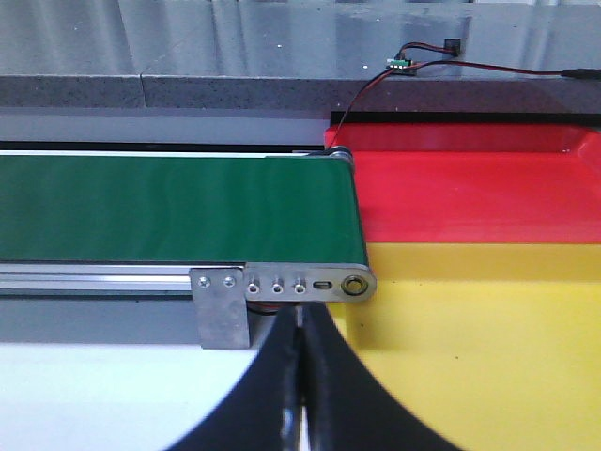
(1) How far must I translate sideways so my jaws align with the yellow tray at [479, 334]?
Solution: About 4.8 inches right.
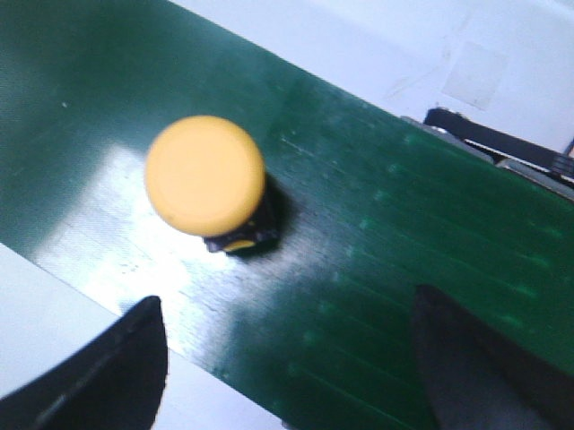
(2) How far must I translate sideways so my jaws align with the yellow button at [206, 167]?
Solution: About 1.1 inches left.
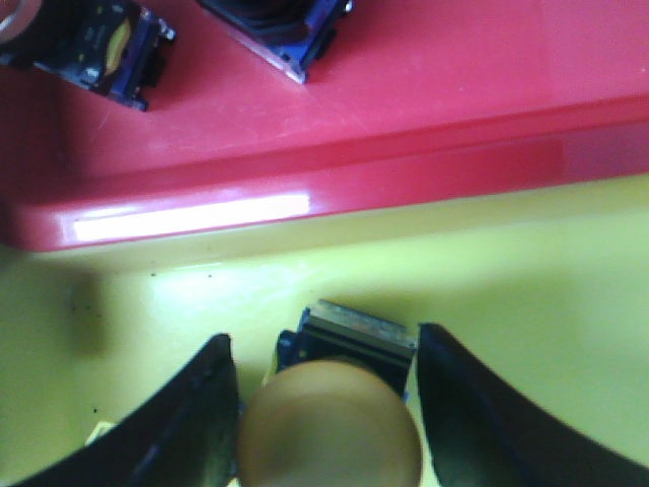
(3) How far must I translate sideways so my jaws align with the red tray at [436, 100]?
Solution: About 1.4 inches right.
